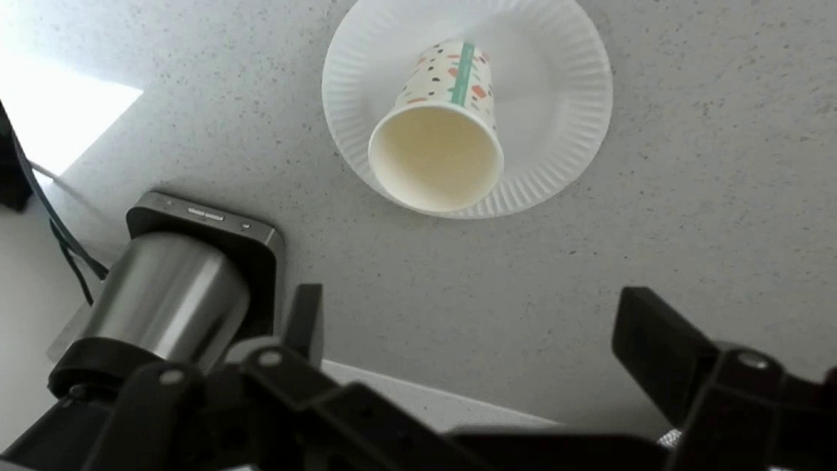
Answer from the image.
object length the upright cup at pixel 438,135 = 0.117 m
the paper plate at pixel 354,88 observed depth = 0.433 m
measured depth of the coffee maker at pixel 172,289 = 0.529 m
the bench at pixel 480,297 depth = 0.579 m
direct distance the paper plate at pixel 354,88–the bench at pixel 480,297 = 0.266 m
